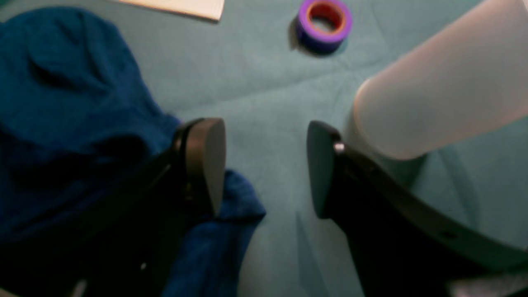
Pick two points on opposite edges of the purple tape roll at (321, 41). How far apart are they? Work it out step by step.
Actual size ≈ 4.8 cm
Edges: (296, 26), (351, 26)
Apparent size = 351 - 296 = 55 px
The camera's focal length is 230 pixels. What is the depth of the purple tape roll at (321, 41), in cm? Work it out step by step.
Distance from the camera = focal length * actual size / apparent size = 230 * 4.8 / 55 = 20.1 cm
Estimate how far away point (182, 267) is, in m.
0.151
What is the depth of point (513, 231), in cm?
19.1
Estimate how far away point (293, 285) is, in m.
0.162
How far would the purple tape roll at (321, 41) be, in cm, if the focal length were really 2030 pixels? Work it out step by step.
Distance from the camera = focal length * actual size / apparent size = 2030 * 4.8 / 55 = 177.2 cm
